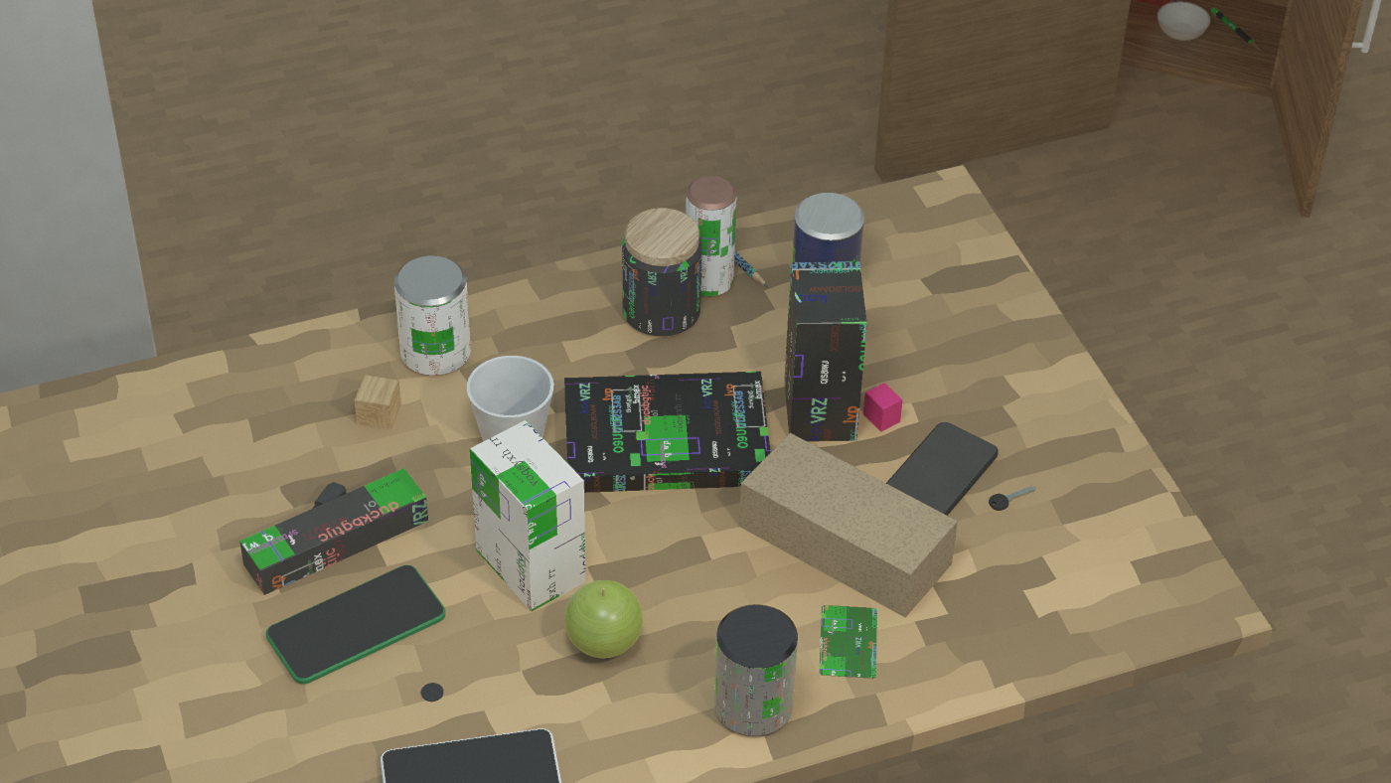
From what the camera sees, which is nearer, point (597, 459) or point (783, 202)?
point (597, 459)

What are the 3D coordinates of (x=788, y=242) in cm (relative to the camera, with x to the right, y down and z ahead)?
(10.3, -16.4, 292.1)

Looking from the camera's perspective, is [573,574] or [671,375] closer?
[573,574]

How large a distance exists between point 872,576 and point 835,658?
0.293 ft

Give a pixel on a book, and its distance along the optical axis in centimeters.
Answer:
(666, 430), 268.6 centimeters

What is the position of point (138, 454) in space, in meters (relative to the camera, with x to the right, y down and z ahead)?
(-0.566, 0.064, 2.683)

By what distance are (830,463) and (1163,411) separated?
4.374 feet

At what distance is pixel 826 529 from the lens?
2542 millimetres

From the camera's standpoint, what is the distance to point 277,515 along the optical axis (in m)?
2.629

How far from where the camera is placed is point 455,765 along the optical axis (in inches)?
94.85

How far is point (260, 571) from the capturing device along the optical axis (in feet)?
8.302

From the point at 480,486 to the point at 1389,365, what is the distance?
1.850 metres

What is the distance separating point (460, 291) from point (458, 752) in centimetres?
51.9

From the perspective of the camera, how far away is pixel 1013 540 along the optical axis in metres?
2.622

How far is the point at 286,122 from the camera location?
166.75 inches

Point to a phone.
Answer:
(944, 467)

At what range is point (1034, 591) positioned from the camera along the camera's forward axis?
2576mm

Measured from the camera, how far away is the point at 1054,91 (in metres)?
4.151
